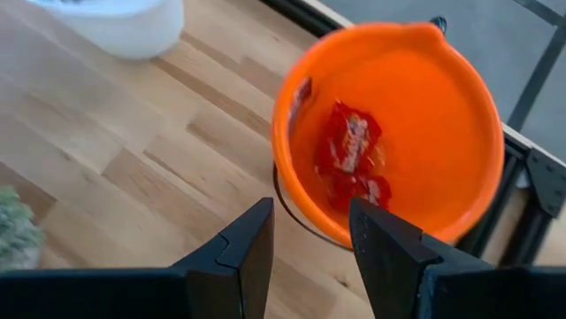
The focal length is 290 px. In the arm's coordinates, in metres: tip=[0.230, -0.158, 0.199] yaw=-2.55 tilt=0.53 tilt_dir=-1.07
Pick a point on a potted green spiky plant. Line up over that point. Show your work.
Potted green spiky plant: pixel (20, 234)
Spot straight below the gripper: (298, 208)
Error right in the picture ≈ -0.224 m
Error up in the picture ≈ -0.021 m
Picture right, in the arm's axes = (cos(yaw), sin(yaw)) = (cos(-2.55), sin(-2.55)) = (-0.830, -0.558)
Picture up, in the arm's axes = (-sin(yaw), cos(yaw)) = (0.558, -0.830)
Move = error right × picture right + error up × picture up = -0.224 × (-0.830, -0.558) + (-0.021) × (0.558, -0.830) = (0.174, 0.142) m
New position = tip + move = (0.230, -0.158) + (0.174, 0.142) = (0.404, -0.016) m
Distance to move = √(0.174² + 0.142²) = 0.225 m
Already lined up (within 0.02 m)? 0.225 ≥ 0.02, so no
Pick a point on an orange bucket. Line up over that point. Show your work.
Orange bucket: pixel (386, 66)
Spot straight below the gripper: (298, 208)
Error right in the picture ≈ 0.078 m
Error up in the picture ≈ 0.119 m
Picture right, in the arm's axes = (cos(yaw), sin(yaw)) = (cos(-2.55), sin(-2.55)) = (-0.830, -0.558)
Picture up, in the arm's axes = (-sin(yaw), cos(yaw)) = (0.558, -0.830)
Move = error right × picture right + error up × picture up = 0.078 × (-0.830, -0.558) + 0.119 × (0.558, -0.830) = (0.002, -0.142) m
New position = tip + move = (0.230, -0.158) + (0.002, -0.142) = (0.232, -0.300) m
Distance to move = √(0.002² + (-0.142)²) = 0.142 m
Already lined up (within 0.02 m)? 0.142 ≥ 0.02, so no
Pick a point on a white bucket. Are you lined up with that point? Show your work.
White bucket: pixel (133, 27)
Spot straight below the gripper: (298, 208)
Error right in the picture ≈ -0.146 m
Error up in the picture ≈ 0.162 m
Picture right, in the arm's axes = (cos(yaw), sin(yaw)) = (cos(-2.55), sin(-2.55)) = (-0.830, -0.558)
Picture up, in the arm's axes = (-sin(yaw), cos(yaw)) = (0.558, -0.830)
Move = error right × picture right + error up × picture up = -0.146 × (-0.830, -0.558) + 0.162 × (0.558, -0.830) = (0.212, -0.053) m
New position = tip + move = (0.230, -0.158) + (0.212, -0.053) = (0.442, -0.211) m
Distance to move = √(0.212² + (-0.053)²) = 0.219 m
Lined up (within 0.02 m)? 0.219 ≥ 0.02, so no
